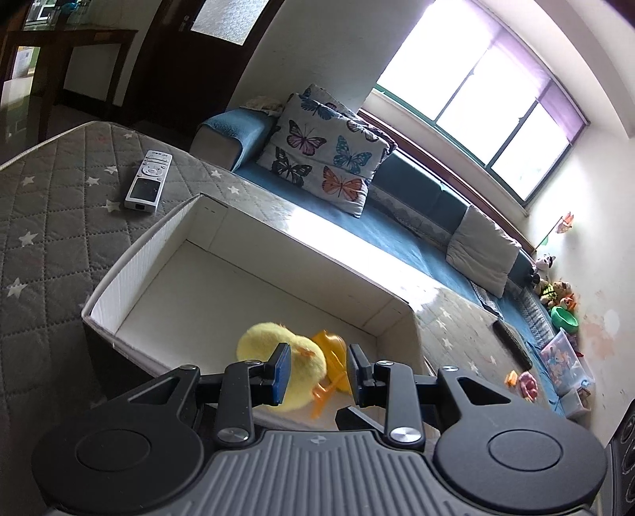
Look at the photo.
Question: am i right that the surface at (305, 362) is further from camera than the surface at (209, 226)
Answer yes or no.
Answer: No.

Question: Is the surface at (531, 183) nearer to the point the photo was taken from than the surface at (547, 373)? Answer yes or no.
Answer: No.

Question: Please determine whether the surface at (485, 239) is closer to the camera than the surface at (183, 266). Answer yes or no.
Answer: No.

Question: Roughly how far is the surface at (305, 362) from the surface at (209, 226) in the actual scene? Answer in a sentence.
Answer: The actual distance between the surface at (305, 362) and the surface at (209, 226) is close to 0.18 meters.

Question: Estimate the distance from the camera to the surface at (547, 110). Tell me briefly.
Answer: The surface at (547, 110) sits 1.85 meters from the camera.

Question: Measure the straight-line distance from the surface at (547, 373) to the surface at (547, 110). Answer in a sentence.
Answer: A string stretched from the surface at (547, 373) to the surface at (547, 110) would measure 2.38 meters.

